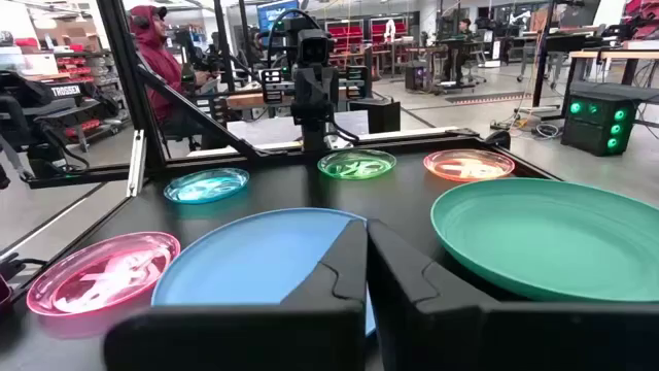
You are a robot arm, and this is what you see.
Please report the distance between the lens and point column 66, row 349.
29.9 centimetres

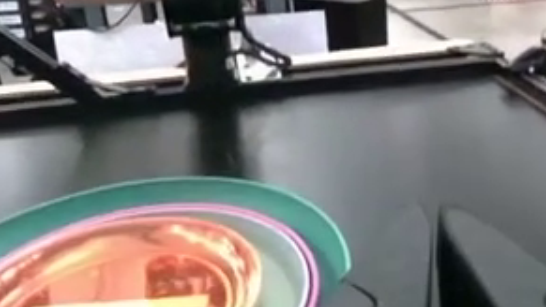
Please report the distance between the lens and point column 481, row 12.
426.9 centimetres

